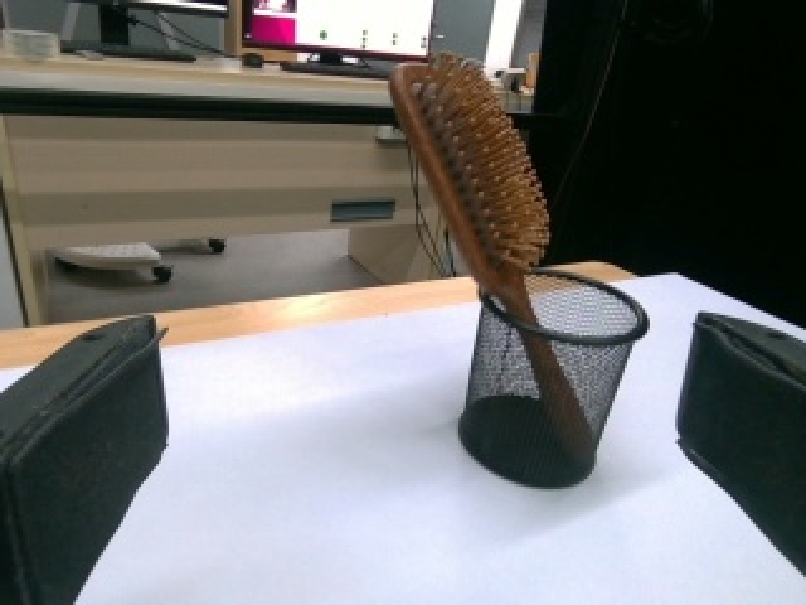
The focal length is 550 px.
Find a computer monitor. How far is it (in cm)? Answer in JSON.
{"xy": [333, 31], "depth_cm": 166.4}
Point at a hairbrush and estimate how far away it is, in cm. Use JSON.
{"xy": [462, 132], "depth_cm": 26.7}
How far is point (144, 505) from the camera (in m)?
0.265
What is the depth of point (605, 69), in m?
1.320
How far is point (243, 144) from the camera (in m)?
1.385
